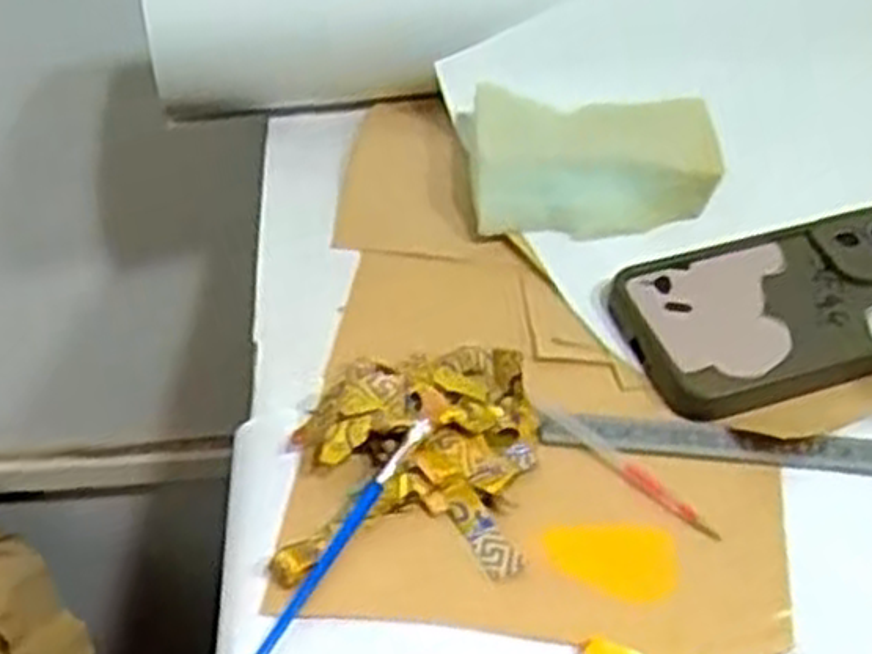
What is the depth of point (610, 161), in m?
0.474
